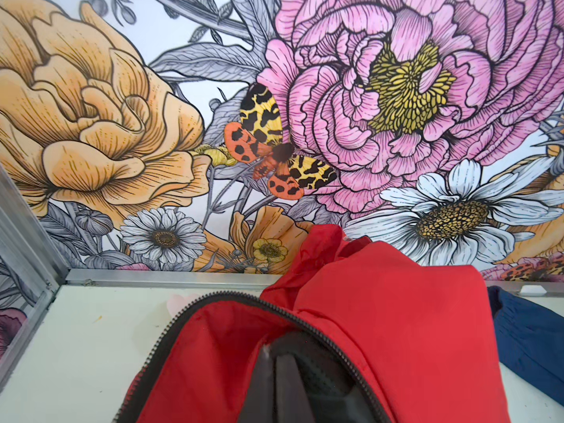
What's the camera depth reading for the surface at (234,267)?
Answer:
47.4 cm.
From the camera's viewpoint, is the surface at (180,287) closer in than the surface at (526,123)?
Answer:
No.
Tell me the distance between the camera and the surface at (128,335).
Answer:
36.6 cm.
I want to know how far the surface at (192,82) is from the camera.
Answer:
27.5 cm.
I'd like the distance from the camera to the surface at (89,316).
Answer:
37.8 cm.
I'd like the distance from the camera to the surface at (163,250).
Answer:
43.8 cm.
